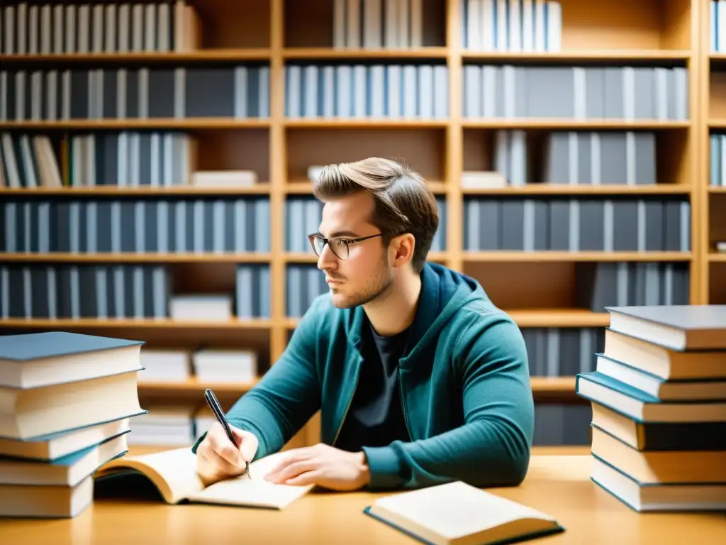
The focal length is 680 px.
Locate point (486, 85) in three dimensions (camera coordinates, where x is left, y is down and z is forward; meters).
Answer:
(-0.52, -0.79, 2.89)

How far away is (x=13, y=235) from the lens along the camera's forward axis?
2.96 m

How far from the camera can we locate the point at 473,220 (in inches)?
115

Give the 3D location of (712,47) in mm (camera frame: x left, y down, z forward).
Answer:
(-1476, -952, 2889)

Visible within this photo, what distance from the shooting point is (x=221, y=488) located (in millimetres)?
1037

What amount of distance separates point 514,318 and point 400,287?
1.55m

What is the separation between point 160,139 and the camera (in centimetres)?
293

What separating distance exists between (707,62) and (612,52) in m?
0.39

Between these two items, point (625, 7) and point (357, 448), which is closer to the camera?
point (357, 448)

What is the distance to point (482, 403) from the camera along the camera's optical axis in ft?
3.94

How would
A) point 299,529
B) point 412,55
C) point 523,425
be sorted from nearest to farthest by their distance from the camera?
point 299,529 → point 523,425 → point 412,55

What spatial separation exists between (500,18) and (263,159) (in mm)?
1227

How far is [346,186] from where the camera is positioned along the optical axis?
1.41 meters

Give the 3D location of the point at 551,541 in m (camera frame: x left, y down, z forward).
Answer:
(-0.24, 0.33, 0.85)

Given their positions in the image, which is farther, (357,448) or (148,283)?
(148,283)

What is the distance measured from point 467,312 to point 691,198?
76.6 inches

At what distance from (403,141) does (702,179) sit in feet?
4.28

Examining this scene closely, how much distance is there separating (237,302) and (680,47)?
7.30ft

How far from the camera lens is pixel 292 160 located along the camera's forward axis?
3230 millimetres

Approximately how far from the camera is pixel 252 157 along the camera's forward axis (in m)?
3.22

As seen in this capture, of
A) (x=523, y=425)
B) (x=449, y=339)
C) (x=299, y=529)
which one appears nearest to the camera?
(x=299, y=529)

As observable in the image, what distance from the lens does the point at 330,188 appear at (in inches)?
55.8
